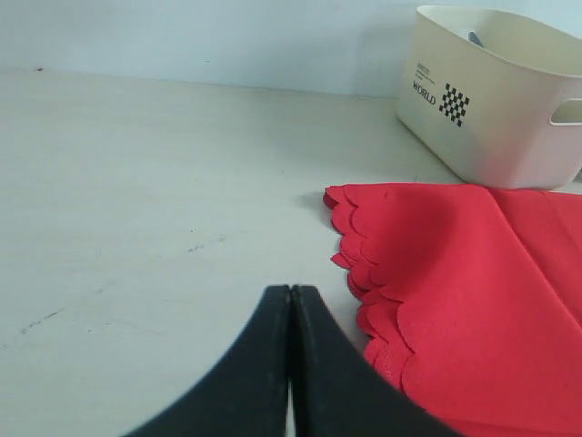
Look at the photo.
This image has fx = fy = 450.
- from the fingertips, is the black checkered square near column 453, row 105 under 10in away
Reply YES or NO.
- NO.
